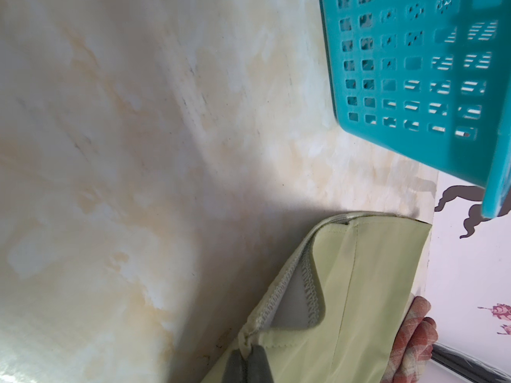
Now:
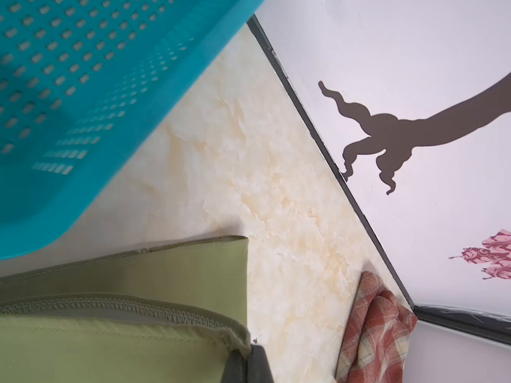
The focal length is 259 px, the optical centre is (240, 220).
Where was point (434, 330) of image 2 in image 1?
[432, 364]
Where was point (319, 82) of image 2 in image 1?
hidden
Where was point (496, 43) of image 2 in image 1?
out of view
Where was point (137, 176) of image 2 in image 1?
[374, 160]
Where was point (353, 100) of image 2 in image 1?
hidden
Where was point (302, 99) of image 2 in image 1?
hidden
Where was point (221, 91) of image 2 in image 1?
hidden
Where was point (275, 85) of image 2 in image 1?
hidden
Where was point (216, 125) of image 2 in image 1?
hidden
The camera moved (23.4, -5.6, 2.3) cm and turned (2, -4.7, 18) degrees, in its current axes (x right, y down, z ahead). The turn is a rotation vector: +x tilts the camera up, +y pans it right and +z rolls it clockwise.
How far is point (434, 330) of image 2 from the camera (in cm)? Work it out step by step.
In image 1: (432, 364)
Lens distortion: small, but non-square pixels can throw off triangulation
Depth: about 77.0 cm
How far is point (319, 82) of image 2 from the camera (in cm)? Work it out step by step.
In image 1: hidden, so can't triangulate
Depth: about 38.6 cm
